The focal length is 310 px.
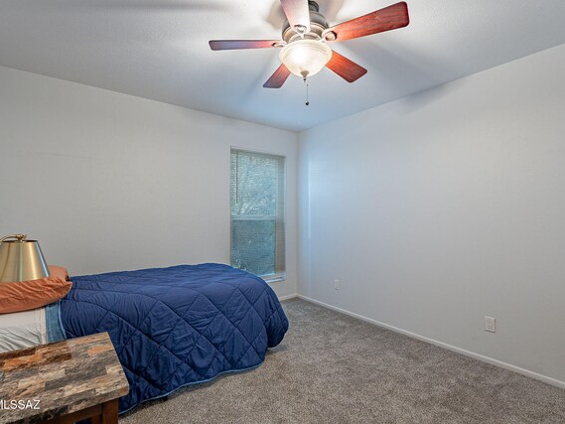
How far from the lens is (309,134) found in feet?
13.7

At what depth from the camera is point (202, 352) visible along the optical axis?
210 centimetres

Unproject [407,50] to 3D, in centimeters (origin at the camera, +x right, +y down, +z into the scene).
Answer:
(89, -116, 222)

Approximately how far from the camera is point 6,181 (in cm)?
239

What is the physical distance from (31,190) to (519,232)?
391cm

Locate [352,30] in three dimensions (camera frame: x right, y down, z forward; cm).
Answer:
(36, -95, 162)

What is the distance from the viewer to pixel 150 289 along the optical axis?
6.95 ft

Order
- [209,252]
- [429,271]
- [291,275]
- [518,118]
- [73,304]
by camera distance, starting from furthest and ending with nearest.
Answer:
[291,275], [209,252], [429,271], [518,118], [73,304]

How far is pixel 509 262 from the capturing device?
2.42m

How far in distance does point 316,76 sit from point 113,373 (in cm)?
249

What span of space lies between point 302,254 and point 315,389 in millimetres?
2284

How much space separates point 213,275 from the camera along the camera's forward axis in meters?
2.64

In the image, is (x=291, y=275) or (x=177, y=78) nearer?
(x=177, y=78)

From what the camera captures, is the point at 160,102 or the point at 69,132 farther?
the point at 160,102

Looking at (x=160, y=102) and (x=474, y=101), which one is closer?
(x=474, y=101)

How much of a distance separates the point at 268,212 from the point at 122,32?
8.53 feet

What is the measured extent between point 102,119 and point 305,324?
288 cm

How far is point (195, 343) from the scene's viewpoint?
208 cm

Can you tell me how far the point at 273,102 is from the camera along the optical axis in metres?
3.20

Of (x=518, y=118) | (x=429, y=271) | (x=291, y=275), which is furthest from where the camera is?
(x=291, y=275)

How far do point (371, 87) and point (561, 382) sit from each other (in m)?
2.65

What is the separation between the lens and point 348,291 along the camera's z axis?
3636 millimetres

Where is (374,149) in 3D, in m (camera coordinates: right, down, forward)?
(1.00, -0.68, 3.37)
